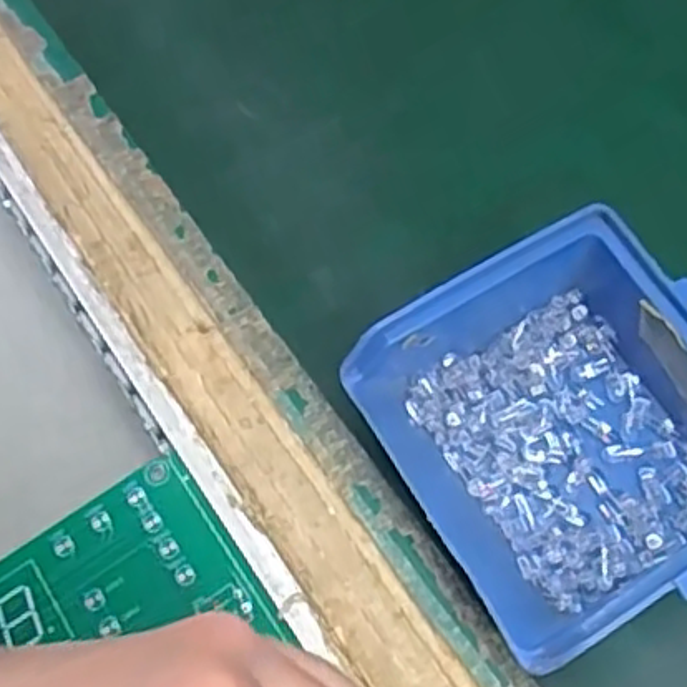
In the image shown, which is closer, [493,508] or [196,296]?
[493,508]

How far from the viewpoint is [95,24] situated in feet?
1.24

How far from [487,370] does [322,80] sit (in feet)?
0.45

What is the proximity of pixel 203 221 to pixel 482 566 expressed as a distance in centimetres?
15.8

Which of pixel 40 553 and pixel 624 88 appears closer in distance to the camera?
pixel 40 553

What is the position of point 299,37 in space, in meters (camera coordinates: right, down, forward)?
(-0.017, -0.122, 0.369)

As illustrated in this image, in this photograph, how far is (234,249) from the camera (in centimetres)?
32.8

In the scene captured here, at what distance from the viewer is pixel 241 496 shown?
0.30 meters

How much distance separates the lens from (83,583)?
29.6 cm

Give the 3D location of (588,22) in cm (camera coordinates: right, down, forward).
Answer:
(9.9, -13.0, 36.9)

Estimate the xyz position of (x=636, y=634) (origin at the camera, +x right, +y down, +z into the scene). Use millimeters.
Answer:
(86, 85, 271)

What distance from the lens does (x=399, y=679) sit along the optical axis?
10.58 inches

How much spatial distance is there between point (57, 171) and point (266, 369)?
4.46 inches

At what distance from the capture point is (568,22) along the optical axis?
0.37 metres

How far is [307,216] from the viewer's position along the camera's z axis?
13.10 inches

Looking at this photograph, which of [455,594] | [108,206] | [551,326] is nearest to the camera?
[455,594]

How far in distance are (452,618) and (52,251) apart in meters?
0.19

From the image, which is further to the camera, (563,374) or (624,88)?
(624,88)

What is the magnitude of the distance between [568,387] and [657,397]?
0.03 m

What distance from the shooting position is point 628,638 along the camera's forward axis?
270 mm

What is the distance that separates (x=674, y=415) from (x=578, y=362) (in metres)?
0.03

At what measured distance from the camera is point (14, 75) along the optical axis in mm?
362

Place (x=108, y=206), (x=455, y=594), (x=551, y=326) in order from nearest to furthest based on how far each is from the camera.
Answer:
(x=455, y=594), (x=551, y=326), (x=108, y=206)
